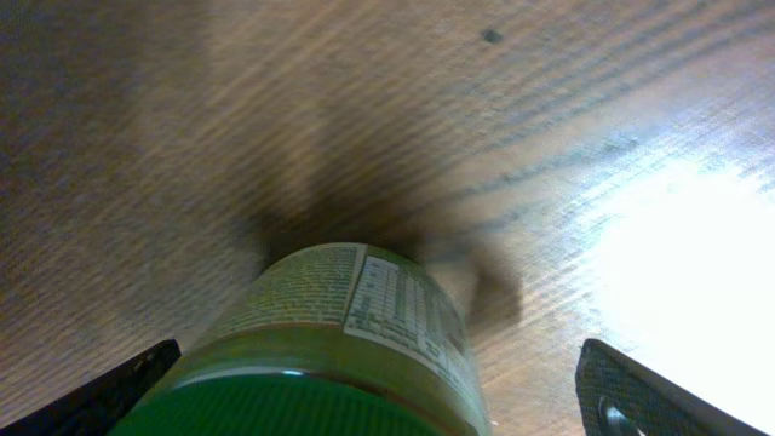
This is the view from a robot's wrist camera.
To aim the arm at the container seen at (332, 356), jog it 0.8 cm to the left and 2.4 cm up.
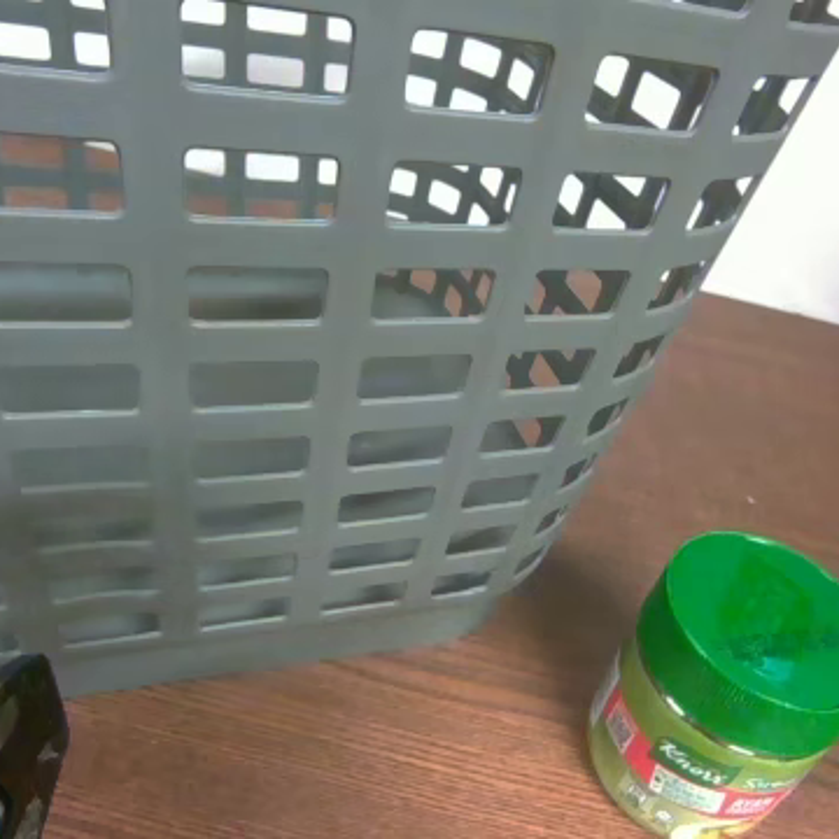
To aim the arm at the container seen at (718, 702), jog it 7.0 cm to the right and 8.5 cm down.
